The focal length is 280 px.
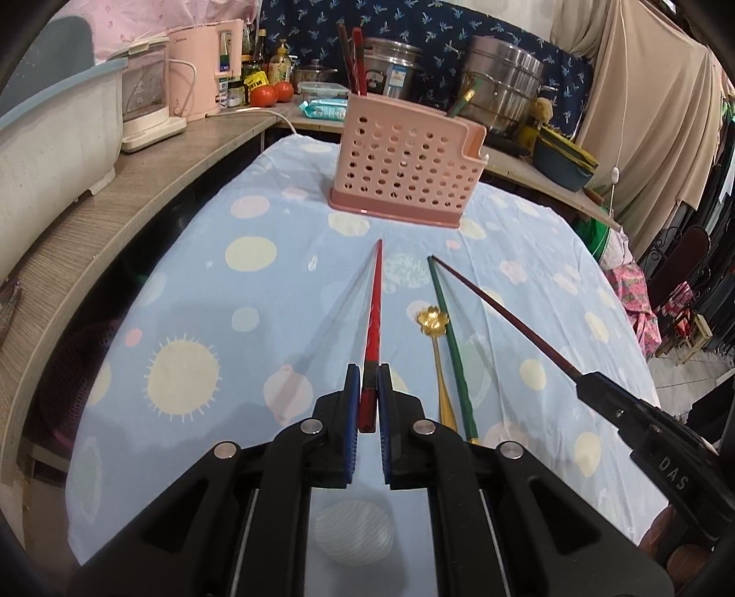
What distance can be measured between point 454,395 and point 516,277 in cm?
19.9

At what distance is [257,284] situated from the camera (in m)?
0.24

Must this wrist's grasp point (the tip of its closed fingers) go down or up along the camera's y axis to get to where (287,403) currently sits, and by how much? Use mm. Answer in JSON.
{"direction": "down", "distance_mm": 38}

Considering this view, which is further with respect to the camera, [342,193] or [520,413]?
[342,193]

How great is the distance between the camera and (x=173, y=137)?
1.221 feet

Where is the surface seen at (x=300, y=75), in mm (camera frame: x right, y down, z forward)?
(-254, -834, 796)

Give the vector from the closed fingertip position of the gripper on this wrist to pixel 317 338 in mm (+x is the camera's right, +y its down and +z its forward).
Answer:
(-40, -3, 87)

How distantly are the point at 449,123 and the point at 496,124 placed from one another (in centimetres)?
63.9

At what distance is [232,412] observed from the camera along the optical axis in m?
0.17

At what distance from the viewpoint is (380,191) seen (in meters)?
0.33

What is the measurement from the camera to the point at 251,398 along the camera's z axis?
0.17 m

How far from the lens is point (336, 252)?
28.5 cm

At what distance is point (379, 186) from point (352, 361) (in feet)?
0.70

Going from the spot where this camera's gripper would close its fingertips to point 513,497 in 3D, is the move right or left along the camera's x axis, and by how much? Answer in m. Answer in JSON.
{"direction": "right", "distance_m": 0.035}

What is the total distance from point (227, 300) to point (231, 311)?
1.3 centimetres

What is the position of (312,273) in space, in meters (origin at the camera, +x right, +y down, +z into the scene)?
(-0.052, -0.023, 0.262)

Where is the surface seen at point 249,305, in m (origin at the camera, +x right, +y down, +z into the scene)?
(-0.100, 0.006, 0.223)

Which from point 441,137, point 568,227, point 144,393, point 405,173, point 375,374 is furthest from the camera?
point 568,227

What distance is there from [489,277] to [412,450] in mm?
281

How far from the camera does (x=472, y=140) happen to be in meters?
0.33

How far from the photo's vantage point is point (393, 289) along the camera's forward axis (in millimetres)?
269

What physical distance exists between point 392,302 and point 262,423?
15.3cm

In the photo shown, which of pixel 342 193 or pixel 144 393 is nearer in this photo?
pixel 144 393

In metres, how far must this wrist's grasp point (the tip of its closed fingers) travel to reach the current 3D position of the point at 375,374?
0.009

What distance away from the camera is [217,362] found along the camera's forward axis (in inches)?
7.28

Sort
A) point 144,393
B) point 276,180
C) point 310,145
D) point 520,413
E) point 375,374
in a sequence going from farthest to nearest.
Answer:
point 310,145, point 276,180, point 520,413, point 144,393, point 375,374
